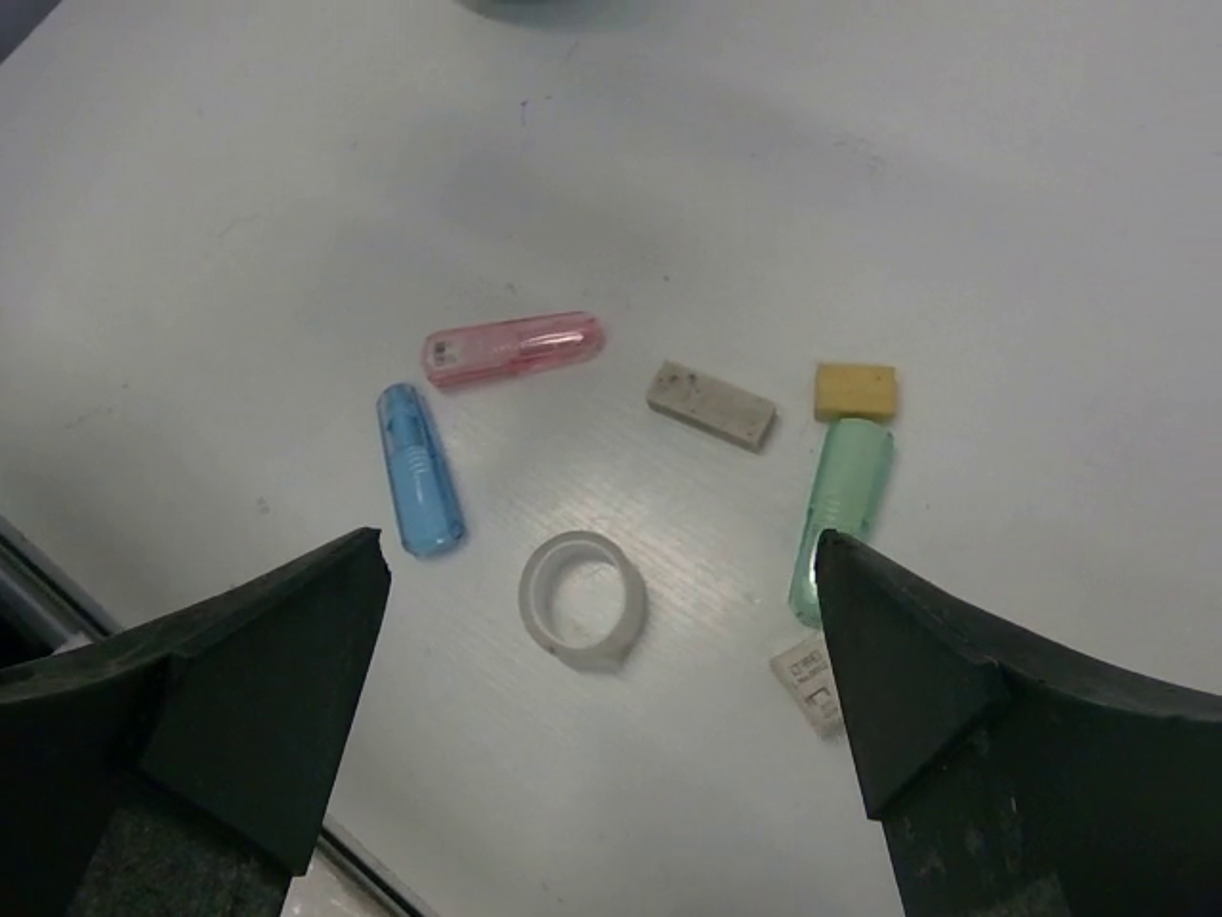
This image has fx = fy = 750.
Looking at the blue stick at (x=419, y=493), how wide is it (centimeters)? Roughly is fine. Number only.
3
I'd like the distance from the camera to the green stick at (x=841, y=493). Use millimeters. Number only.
300
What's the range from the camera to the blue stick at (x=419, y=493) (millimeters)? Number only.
332
